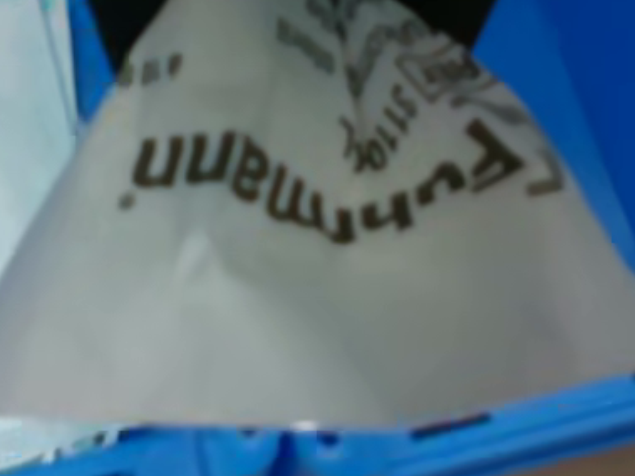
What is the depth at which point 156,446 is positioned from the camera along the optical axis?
25.9cm

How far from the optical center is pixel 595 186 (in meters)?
0.36

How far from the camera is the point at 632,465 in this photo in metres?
0.33

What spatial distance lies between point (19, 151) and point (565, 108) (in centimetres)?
19.0

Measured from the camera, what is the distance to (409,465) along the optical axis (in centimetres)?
26.3

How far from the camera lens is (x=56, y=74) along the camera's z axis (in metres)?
0.35

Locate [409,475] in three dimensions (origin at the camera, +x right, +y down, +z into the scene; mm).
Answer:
(23, 59, 263)

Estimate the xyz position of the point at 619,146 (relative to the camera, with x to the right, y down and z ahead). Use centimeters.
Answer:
(10.0, -3.1, 35.3)

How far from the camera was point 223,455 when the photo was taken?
212mm

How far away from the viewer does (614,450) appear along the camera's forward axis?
1.074 ft

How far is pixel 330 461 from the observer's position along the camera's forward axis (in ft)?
0.69

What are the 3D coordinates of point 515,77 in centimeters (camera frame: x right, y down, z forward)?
(7.1, -5.8, 37.7)

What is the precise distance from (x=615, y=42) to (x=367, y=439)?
0.19 meters

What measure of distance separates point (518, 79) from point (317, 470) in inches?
8.19

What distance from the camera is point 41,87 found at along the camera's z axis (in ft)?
1.15
